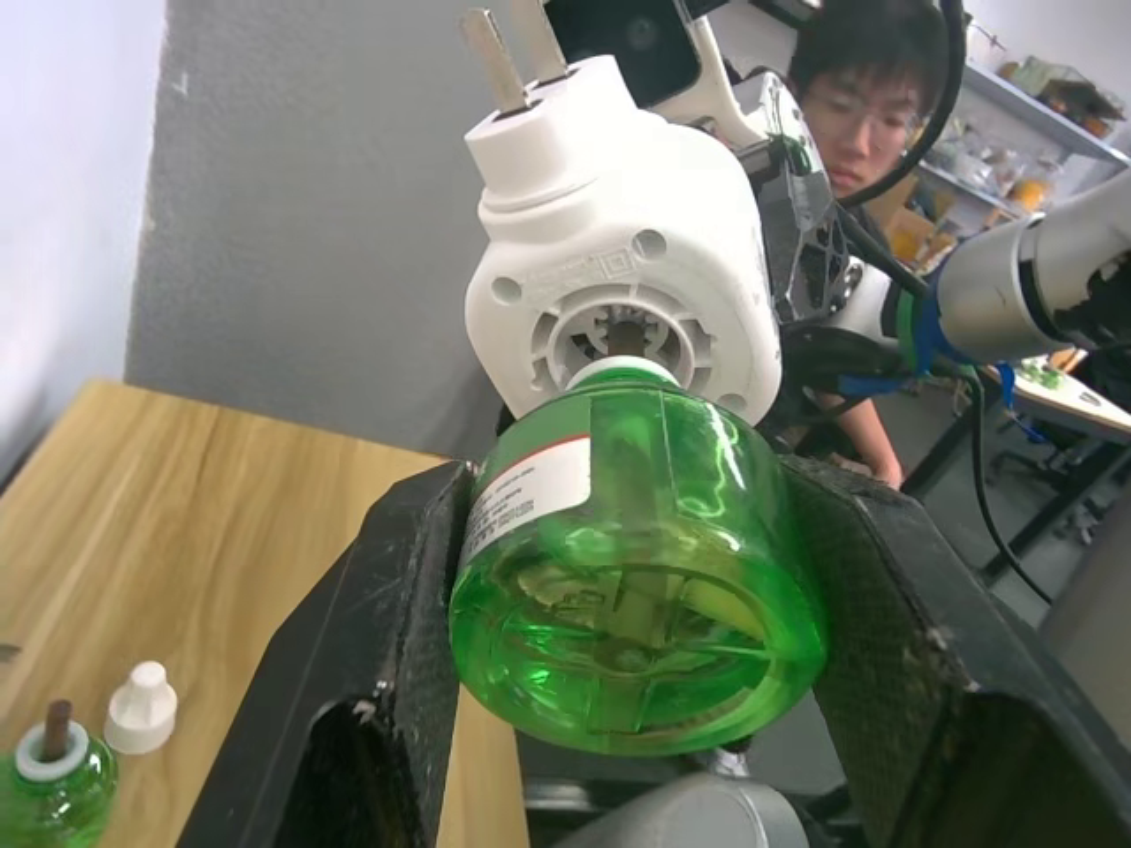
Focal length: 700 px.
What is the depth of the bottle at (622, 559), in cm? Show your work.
Actual size ≈ 3.7 cm
Opposite edges: (460, 559), (803, 559)
Size in the image = 803 − 460 = 343 px
Distance from the camera = focal length × actual size ÷ size in the image = 700 × 3.7 ÷ 343 = 7.6 cm
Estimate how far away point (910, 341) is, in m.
0.322
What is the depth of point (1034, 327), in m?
0.290
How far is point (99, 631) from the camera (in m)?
0.325
